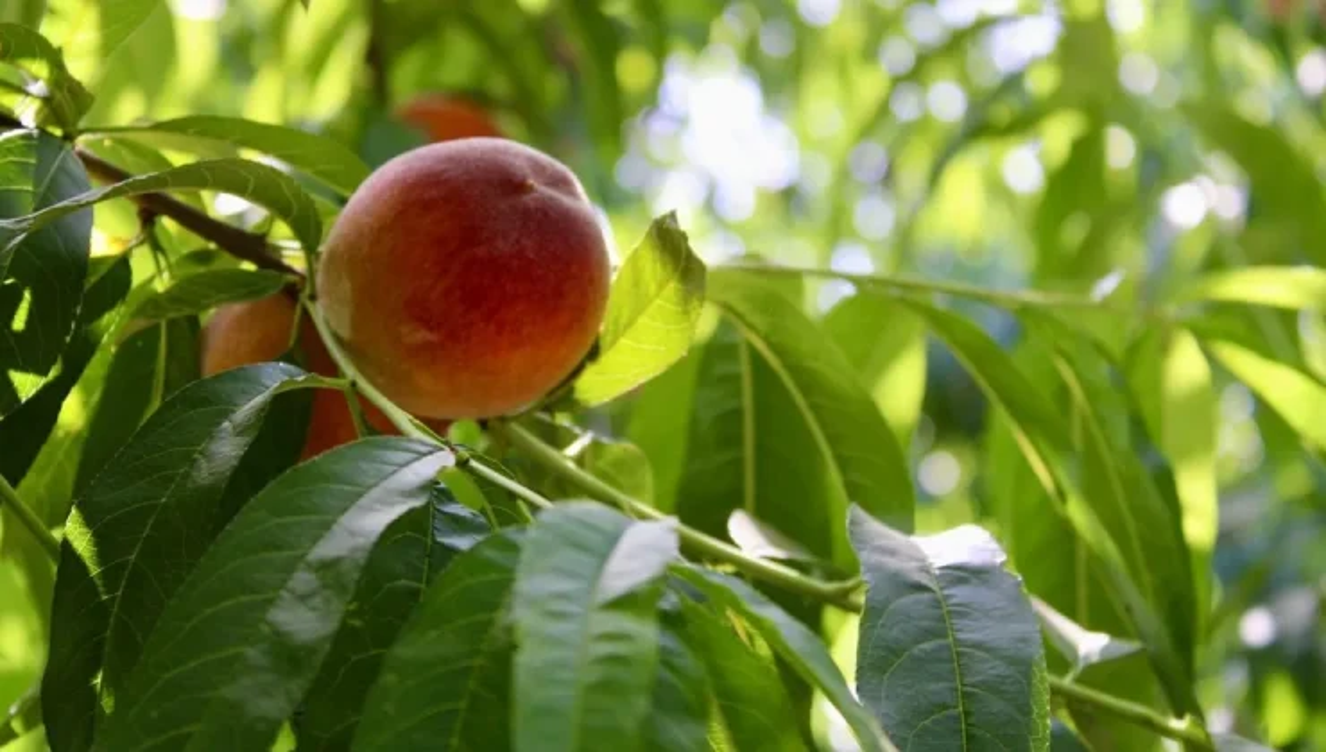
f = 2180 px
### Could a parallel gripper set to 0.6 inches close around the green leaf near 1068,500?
No.

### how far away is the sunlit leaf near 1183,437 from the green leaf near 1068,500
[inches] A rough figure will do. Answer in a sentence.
The green leaf near 1068,500 and the sunlit leaf near 1183,437 sit about 4 inches from each other.

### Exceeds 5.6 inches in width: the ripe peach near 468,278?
No.

